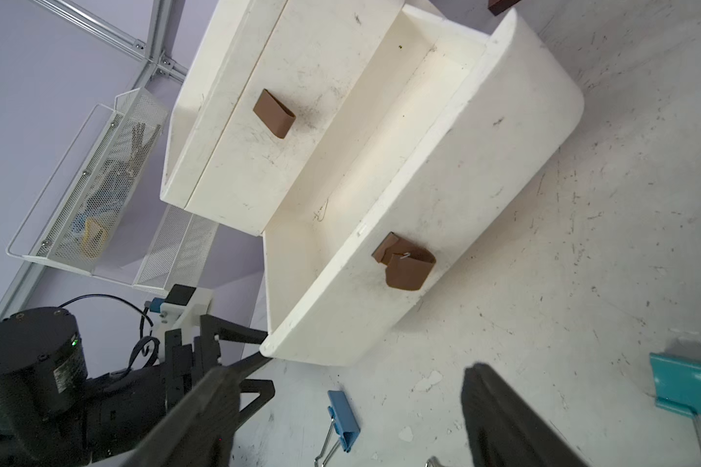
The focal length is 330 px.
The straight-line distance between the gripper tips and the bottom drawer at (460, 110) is 133 mm.
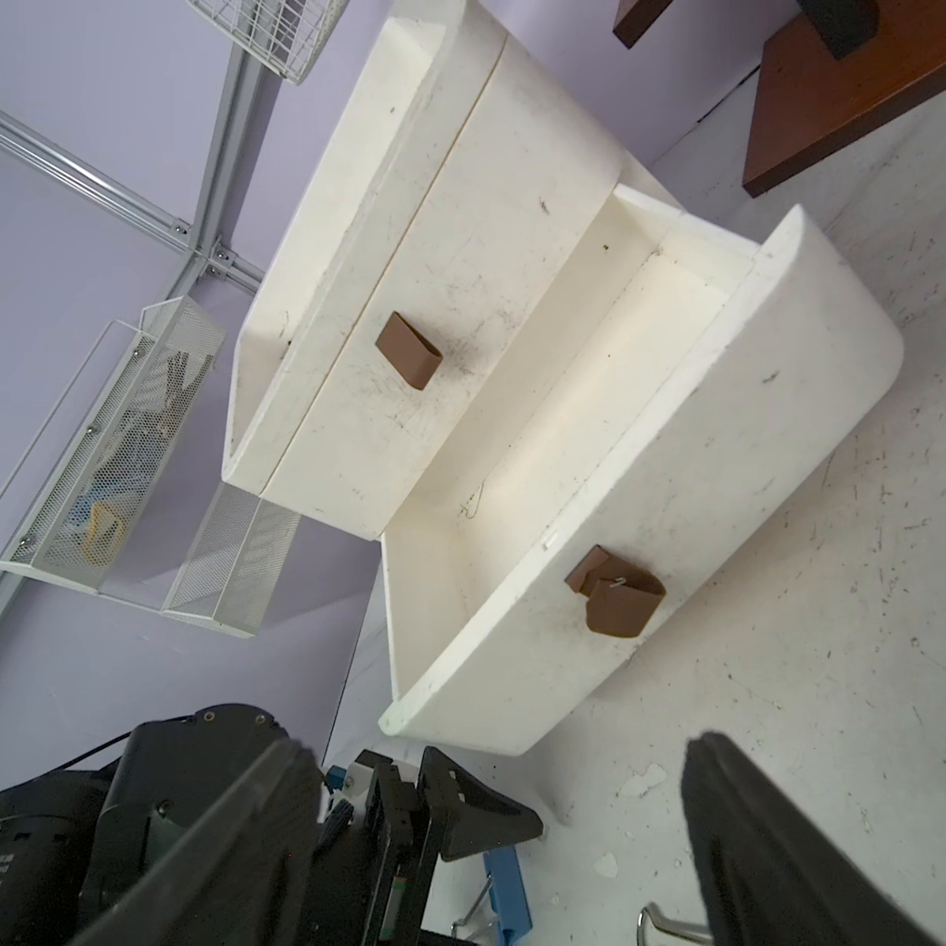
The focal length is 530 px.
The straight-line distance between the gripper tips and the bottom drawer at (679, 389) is 133 mm.
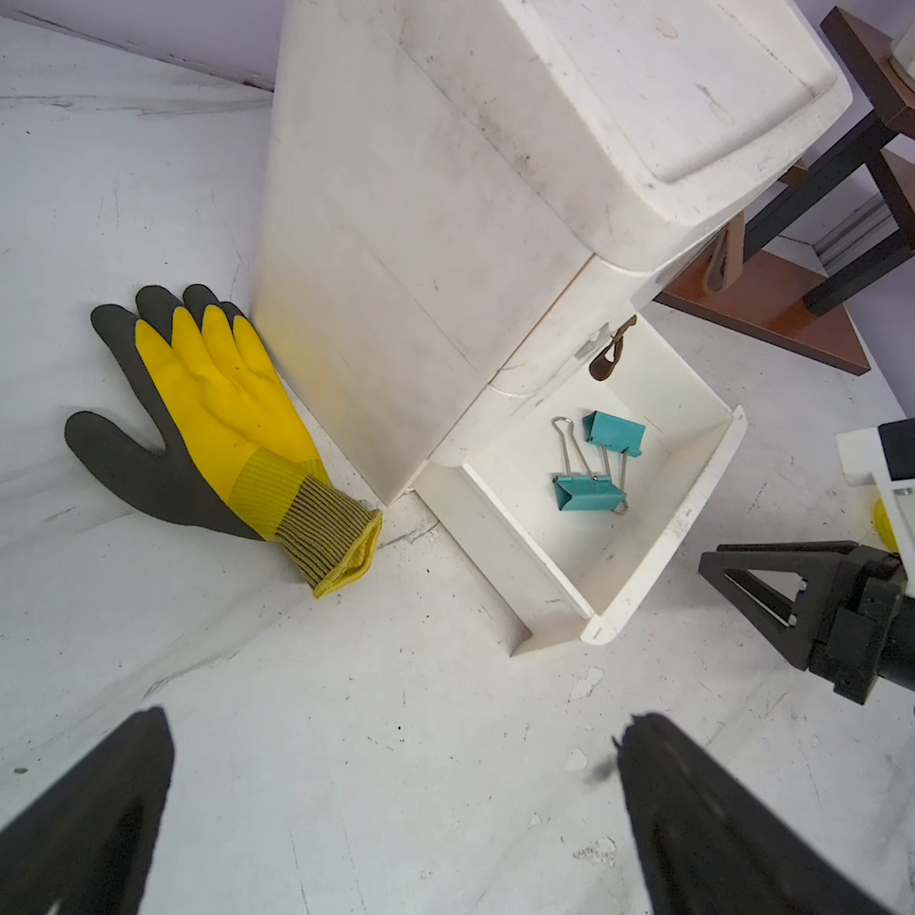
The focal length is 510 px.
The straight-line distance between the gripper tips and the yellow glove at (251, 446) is 249 mm.
